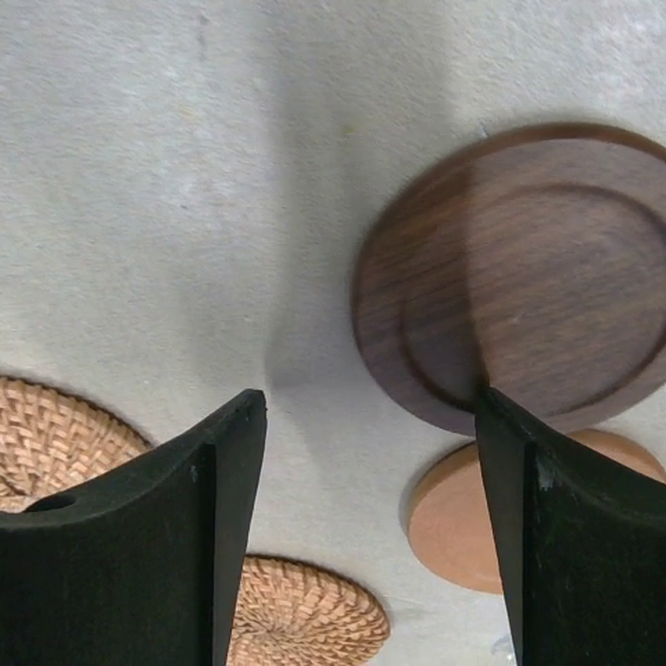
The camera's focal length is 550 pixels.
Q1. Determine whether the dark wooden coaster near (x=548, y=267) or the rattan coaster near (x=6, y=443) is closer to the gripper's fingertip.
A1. The dark wooden coaster.

